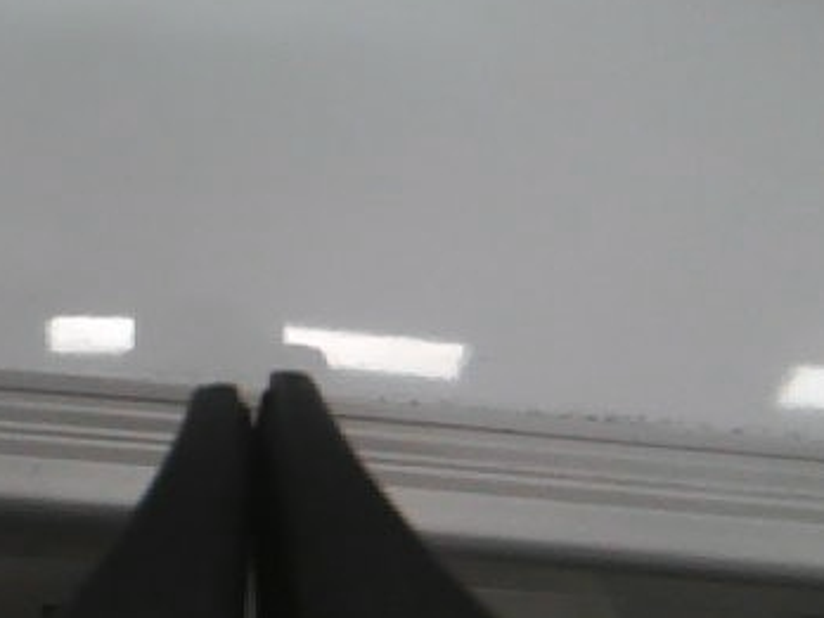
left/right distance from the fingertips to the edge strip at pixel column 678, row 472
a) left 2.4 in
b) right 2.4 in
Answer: b
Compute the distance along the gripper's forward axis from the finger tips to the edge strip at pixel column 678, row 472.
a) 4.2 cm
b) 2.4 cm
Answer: a
